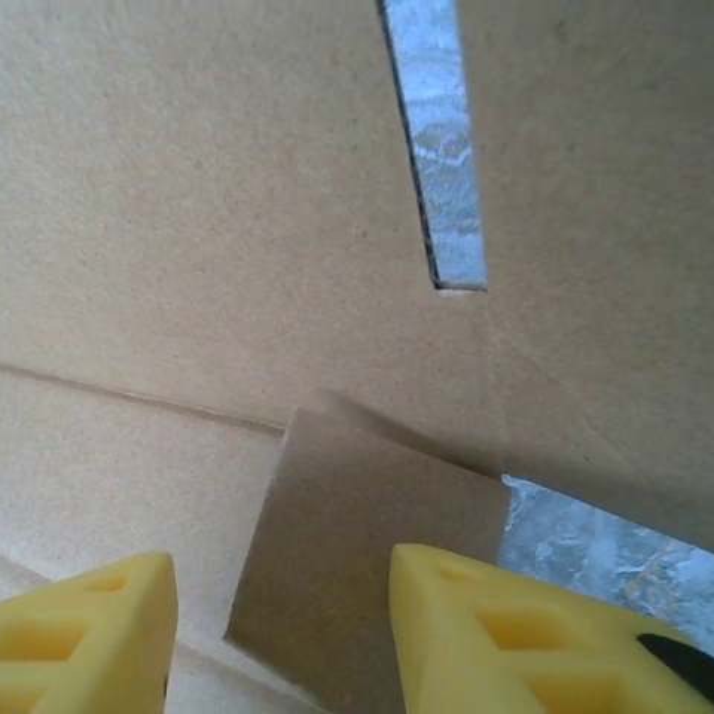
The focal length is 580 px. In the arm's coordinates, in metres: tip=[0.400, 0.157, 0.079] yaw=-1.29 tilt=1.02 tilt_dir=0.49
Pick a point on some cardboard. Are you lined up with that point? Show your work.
Cardboard: at (348, 505)
Spot straight below the gripper: (311, 592)
Gap right in the picture ≈ 0.009 m
Gap up in the picture ≈ 0.015 m
Picture right, in the arm's axes = (cos(yaw), sin(yaw)) = (cos(-1.29), sin(-1.29)) = (0.277, -0.961)
Picture up, in the arm's axes = (-sin(yaw), cos(yaw)) = (0.961, 0.277)
Move = gap right × picture right + gap up × picture up = 0.009 × (0.277, -0.961) + 0.015 × (0.961, 0.277) = (0.017, -0.004) m
Goal = tip + move = (0.400, 0.157) + (0.017, -0.004) = (0.417, 0.153) m
Distance to move = √(0.017² + (-0.004)²) = 0.017 m
Lined up (within 0.02 m)? 0.017 < 0.02, so yes
